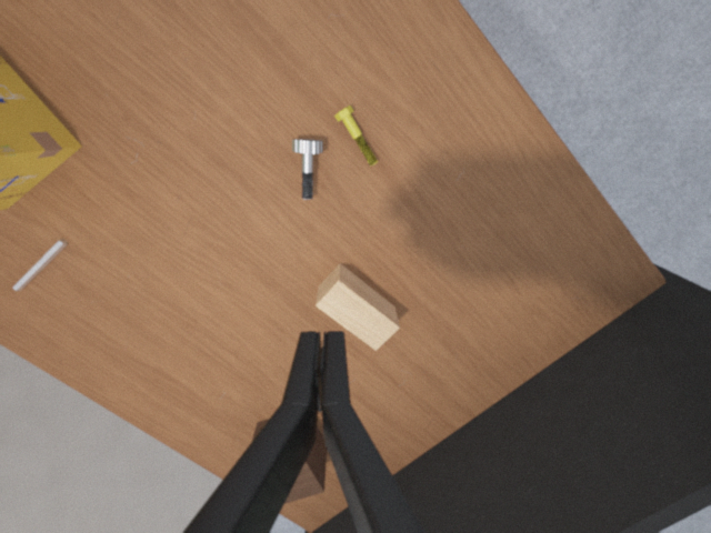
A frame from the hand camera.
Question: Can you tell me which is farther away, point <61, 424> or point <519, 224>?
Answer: point <61, 424>

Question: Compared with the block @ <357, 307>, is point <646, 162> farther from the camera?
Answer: Yep.

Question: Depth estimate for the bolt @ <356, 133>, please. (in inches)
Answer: 11.3

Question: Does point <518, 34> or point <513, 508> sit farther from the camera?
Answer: point <518, 34>

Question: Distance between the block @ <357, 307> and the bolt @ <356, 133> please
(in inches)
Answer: 5.5

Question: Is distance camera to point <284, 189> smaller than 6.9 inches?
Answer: Nope.

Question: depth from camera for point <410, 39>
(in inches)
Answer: 10.7

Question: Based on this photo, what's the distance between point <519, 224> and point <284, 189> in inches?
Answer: 8.2

